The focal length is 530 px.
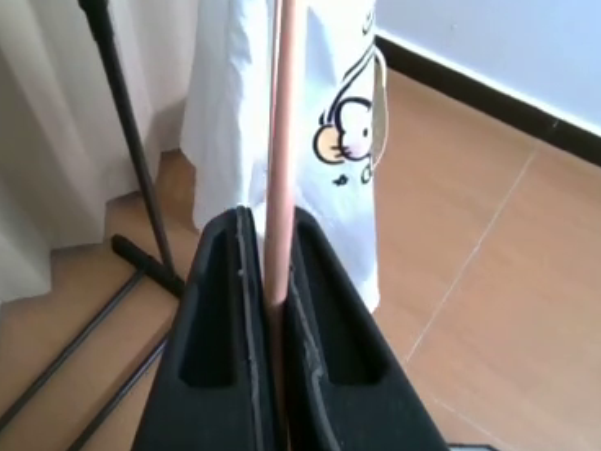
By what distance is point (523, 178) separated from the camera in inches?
59.49

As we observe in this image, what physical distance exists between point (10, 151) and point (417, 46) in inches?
47.49

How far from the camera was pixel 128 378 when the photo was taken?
1112 millimetres

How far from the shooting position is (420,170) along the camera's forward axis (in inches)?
60.03

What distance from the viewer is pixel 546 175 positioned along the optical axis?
1517 millimetres

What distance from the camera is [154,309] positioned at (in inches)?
47.77

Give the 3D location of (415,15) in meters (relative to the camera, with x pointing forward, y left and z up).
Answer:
(1.595, -0.318, 0.596)

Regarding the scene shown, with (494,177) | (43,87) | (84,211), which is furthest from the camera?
(494,177)

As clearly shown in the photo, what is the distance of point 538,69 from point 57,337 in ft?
4.477

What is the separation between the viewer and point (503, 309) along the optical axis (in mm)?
1298

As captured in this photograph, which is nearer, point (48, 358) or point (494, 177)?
point (48, 358)

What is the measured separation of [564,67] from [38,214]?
130.1cm

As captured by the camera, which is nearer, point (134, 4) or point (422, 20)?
point (134, 4)

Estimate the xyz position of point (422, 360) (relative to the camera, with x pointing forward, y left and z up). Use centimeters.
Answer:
(122.1, -26.5, -30.1)

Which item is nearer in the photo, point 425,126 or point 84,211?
point 84,211

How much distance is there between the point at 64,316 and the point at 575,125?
1.374m

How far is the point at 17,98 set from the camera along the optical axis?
0.837 metres

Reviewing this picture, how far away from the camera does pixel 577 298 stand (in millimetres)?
1320

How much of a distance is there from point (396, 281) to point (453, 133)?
0.531 metres

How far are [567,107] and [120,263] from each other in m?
1.208

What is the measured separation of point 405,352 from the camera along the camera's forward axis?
1226 mm

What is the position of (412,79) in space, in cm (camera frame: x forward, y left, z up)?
(173.6, -33.7, 45.4)

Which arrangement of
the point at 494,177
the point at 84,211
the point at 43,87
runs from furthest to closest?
1. the point at 494,177
2. the point at 84,211
3. the point at 43,87
